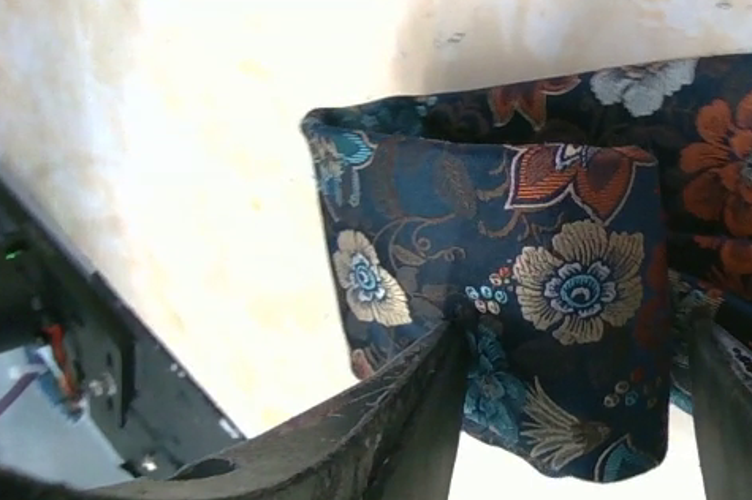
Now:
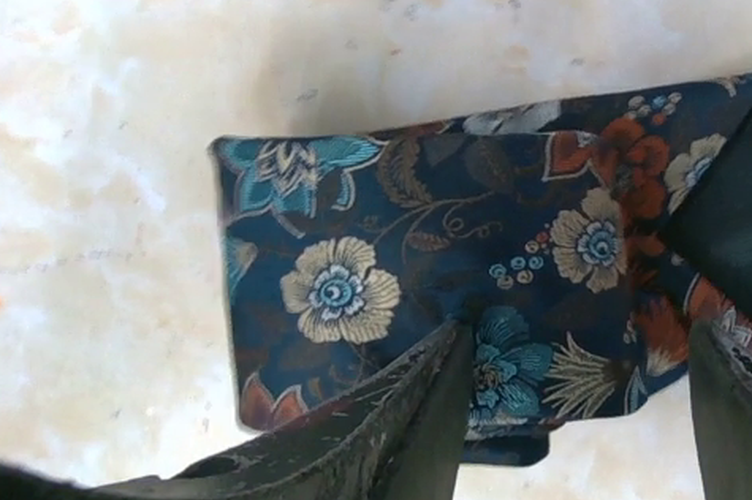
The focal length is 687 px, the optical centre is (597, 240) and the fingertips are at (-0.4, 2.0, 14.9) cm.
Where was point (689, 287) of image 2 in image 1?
out of view
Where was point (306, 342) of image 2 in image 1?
[354, 316]
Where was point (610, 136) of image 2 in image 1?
[750, 110]
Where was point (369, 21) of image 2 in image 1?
out of view
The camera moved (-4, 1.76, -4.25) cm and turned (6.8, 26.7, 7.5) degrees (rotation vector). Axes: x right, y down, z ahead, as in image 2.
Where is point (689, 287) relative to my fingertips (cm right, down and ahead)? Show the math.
Same point in image 1: out of view, so can't triangulate
Estimated depth ≈ 17.9 cm
Right of the camera = (x - centre x) · depth / focal length = (689 - 597) · 17.9 / 687 = 2.4 cm
Down from the camera = (y - centre y) · depth / focal length = (287 - 240) · 17.9 / 687 = 1.2 cm
From the fingertips = (right, down, depth) - fingertips = (2.4, 1.2, 17.9) - (-0.4, 2.0, 14.9) = (2.8, -0.8, 3.0) cm
Would closing now pinch that exact spot? no
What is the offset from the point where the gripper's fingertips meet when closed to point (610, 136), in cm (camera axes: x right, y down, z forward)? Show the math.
Same point in image 1: (750, 110)
Lens distortion: small
With the camera's turn undone = (750, 110) rotated by (-6.8, -26.7, -7.5) degrees = (411, 196)
Disparity in x = 411 - 610 = -199 px
Pixels from centre = 411 - 597 = -186 px
Depth = (focal length · move right - pixels from centre · move ahead) / disparity = (687 · (-4) - (-186) · (-4.25)) / (-199) = (-2748 - 790.5) / (-199) = -3538.5 / (-199) = 17.8 cm
Right of the camera = (x - centre x) · depth / focal length = (610 - 597) · 17.8 / 687 = 0.3 cm
Down from the camera = (y - centre y) · depth / focal length = (136 - 240) · 17.8 / 687 = -2.7 cm
From the fingertips = (right, down, depth) - fingertips = (0.3, -2.7, 17.8) - (-0.4, 2.0, 14.9) = (0.7, -4.7, 2.9) cm
Would closing now pinch that exact spot? no
